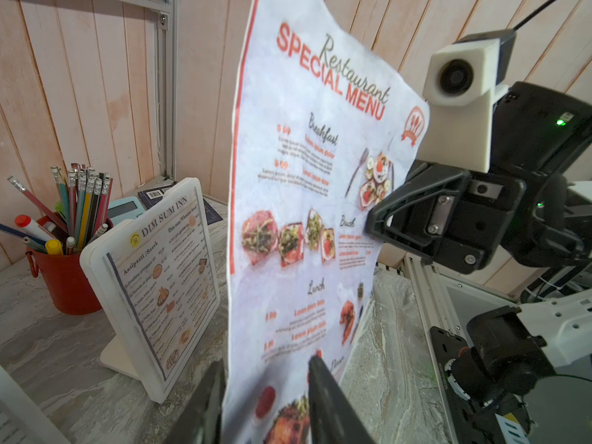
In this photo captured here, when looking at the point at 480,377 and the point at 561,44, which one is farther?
the point at 561,44

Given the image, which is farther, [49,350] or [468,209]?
[49,350]

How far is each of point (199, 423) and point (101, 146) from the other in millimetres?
604

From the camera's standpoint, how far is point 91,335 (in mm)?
314

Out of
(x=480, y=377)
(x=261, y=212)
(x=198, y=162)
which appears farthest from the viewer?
(x=198, y=162)

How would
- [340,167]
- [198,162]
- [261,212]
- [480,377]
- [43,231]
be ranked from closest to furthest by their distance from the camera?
[261,212]
[340,167]
[43,231]
[480,377]
[198,162]

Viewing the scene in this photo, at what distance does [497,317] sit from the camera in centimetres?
40.6

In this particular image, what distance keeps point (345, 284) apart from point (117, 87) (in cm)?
59.5

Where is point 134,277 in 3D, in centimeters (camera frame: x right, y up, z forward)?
(-15.6, -5.0, 22.1)

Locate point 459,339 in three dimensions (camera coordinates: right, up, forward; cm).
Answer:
(31.8, -21.7, 52.7)

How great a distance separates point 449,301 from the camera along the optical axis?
24.63 inches

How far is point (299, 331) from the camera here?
11.8 centimetres

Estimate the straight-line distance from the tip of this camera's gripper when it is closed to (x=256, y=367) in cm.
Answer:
0.5

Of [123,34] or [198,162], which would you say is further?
[198,162]

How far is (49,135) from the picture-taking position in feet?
1.23

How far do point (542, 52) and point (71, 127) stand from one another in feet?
2.76

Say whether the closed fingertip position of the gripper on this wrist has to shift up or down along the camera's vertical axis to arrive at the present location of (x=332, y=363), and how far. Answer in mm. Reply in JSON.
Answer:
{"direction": "down", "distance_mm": 26}

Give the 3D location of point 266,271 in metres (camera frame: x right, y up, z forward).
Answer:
(-0.012, -0.018, 0.093)

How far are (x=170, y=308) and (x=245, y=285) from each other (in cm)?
24.7

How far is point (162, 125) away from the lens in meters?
0.63

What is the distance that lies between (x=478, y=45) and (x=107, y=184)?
0.39 m

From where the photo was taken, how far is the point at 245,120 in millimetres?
76

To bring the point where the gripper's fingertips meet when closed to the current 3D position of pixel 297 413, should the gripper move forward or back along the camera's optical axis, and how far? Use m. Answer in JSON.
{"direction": "forward", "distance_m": 0.030}

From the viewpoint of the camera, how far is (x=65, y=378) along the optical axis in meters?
0.27

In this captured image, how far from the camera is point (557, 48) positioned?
48.6 cm

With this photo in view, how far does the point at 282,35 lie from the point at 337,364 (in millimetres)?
160

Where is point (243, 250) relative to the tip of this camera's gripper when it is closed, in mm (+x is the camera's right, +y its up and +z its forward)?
(-7, 43, -11)
